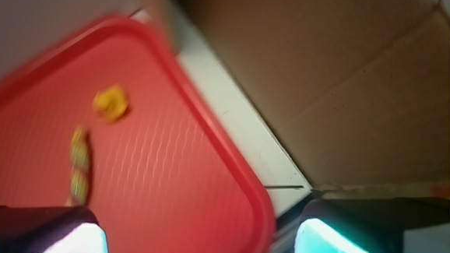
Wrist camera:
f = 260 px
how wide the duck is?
36 mm
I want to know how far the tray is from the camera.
256 mm
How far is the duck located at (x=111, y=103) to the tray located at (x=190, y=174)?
111 mm
